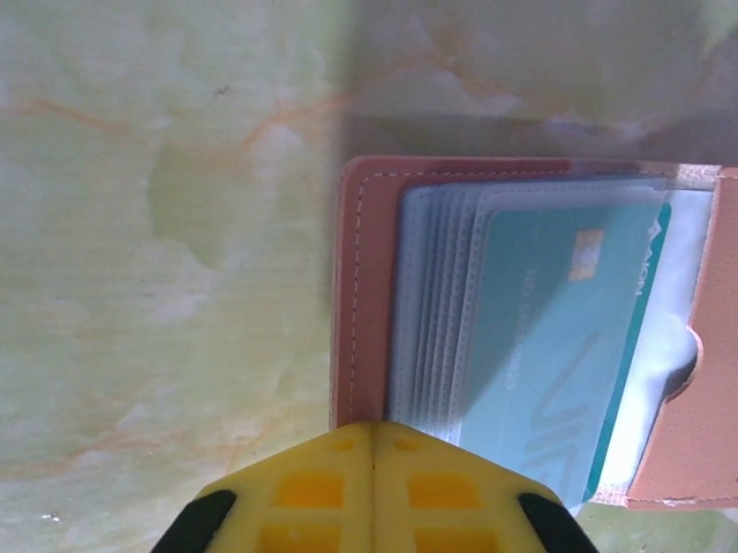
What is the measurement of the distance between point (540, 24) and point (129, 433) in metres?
0.115

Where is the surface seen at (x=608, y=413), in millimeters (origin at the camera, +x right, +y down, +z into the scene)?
(64, 37, 121)

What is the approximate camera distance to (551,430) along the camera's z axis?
108mm

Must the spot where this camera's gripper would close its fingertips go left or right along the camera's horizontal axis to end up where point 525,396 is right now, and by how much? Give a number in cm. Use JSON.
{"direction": "right", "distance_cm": 3.4}

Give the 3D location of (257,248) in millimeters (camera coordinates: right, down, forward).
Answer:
(-20, -5, 83)

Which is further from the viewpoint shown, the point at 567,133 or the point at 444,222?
the point at 567,133

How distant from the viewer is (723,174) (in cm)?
11.2

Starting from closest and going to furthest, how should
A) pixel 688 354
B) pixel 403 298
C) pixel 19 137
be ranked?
pixel 19 137 < pixel 403 298 < pixel 688 354

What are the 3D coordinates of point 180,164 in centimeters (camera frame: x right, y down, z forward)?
(-3.1, -1.8, 7.3)

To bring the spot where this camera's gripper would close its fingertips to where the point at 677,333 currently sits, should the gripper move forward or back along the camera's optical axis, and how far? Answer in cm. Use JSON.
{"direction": "forward", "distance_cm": 2.7}

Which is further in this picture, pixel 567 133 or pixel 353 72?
pixel 567 133

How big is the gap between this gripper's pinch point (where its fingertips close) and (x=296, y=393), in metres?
0.017

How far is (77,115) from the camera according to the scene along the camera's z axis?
6.5 cm

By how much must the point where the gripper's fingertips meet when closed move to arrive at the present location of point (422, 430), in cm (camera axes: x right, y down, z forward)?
(1.0, 0.2, -0.1)

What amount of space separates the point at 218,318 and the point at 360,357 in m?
0.028

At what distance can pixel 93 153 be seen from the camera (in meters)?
0.068

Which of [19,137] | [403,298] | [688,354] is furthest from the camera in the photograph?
[688,354]

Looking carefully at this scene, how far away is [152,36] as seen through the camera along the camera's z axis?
0.217 feet

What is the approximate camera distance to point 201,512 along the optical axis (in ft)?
0.195

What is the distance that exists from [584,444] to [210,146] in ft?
0.366

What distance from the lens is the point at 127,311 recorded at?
76 millimetres

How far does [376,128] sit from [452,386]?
2.09 inches

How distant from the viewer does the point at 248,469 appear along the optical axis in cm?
7.1

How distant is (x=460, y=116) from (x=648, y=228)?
0.049 m

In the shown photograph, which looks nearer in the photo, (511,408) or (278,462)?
(278,462)

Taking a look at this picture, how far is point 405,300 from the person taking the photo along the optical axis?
0.286ft
